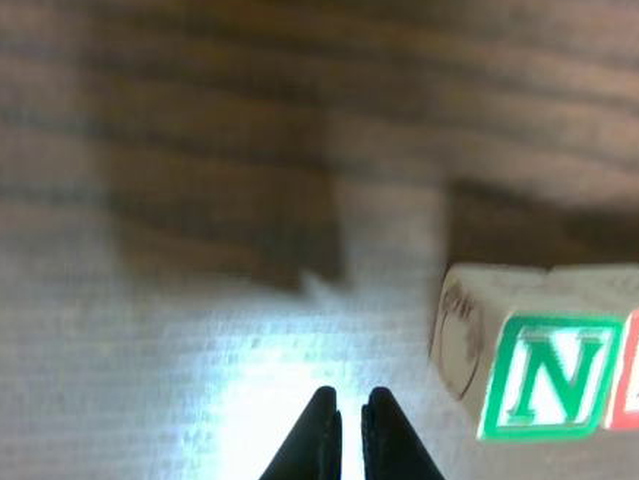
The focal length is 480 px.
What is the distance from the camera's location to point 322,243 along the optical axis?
11.4 centimetres

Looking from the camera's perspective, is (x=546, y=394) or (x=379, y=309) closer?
(x=546, y=394)

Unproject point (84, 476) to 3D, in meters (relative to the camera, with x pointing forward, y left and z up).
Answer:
(0.120, 0.058, -0.059)

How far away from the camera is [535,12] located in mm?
107

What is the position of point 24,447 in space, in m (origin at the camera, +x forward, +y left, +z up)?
(0.116, 0.070, -0.049)

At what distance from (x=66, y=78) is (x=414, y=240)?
0.083m

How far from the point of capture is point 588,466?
0.145 meters

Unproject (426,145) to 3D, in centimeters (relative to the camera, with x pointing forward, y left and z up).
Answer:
(11.1, -2.5, 2.2)

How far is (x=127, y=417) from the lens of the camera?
11.8 cm

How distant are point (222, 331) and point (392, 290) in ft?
0.141

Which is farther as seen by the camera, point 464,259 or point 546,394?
point 464,259

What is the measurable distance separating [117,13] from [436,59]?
0.220 feet

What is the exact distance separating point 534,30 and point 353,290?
2.96 inches

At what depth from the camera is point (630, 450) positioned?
0.146 metres

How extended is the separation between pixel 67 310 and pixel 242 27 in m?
0.073

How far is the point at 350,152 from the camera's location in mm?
109

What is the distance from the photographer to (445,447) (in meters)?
0.134

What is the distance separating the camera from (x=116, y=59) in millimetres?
98

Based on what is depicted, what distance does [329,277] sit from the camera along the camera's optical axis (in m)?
0.116
